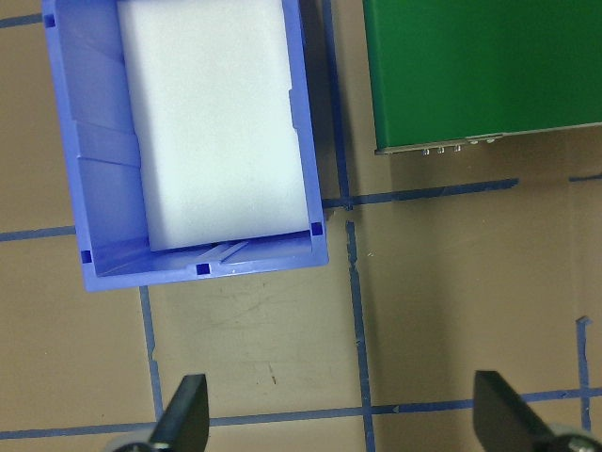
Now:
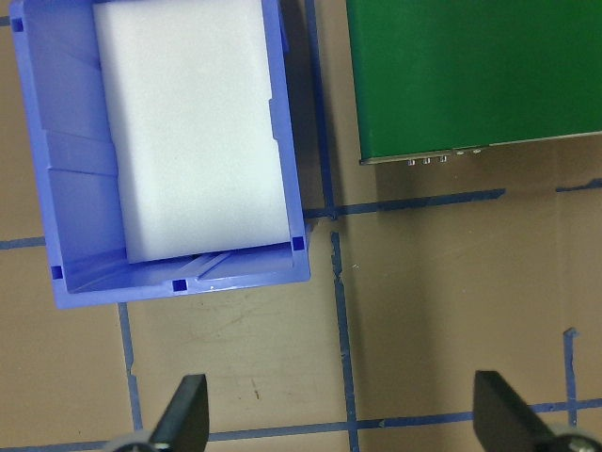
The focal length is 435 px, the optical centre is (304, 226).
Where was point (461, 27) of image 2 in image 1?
[475, 19]
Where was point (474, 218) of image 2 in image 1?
[488, 208]
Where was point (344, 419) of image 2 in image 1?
[359, 404]
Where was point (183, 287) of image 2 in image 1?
[207, 271]
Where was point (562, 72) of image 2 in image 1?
[576, 62]
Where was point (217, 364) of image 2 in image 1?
[235, 350]
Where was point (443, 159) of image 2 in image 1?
[457, 149]
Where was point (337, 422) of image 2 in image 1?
[352, 407]
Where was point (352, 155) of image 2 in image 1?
[367, 146]
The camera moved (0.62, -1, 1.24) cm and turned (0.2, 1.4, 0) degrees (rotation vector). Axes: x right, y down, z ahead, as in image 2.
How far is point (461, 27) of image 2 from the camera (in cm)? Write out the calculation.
Match in image 1: (475, 19)
Lens distortion: small
Without the rotation = (475, 19) rotated by (-0.2, -1.4, 0) degrees = (463, 23)
Parallax in y = 23 - 27 = -4 px, too small to triangulate
Estimated depth: about 38.0 cm
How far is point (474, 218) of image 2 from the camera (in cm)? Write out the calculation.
Match in image 1: (488, 208)
Lens distortion: small
Without the rotation = (488, 208) rotated by (-0.2, -1.4, 0) degrees = (476, 210)
Parallax in y = 210 - 218 = -8 px, too small to triangulate
Estimated depth: about 46.0 cm
